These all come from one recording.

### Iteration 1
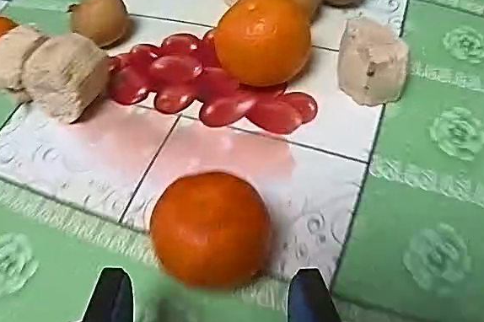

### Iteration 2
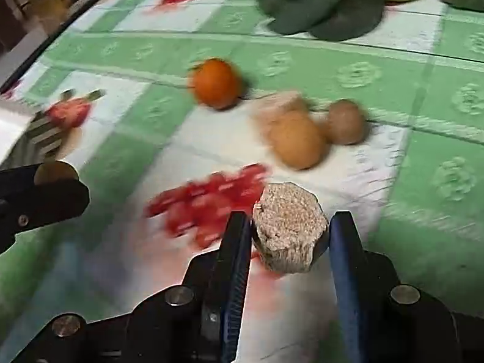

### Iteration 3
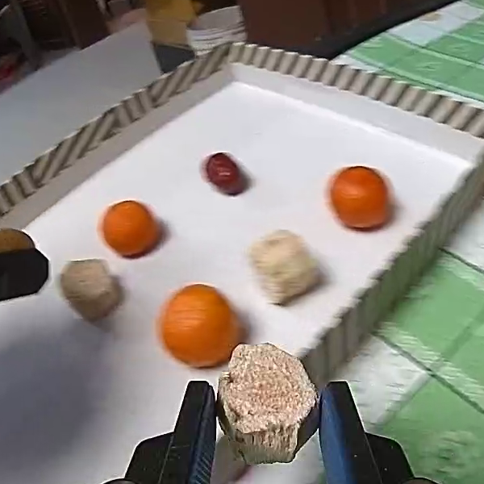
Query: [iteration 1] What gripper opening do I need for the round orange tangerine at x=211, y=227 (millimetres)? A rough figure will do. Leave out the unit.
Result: 33
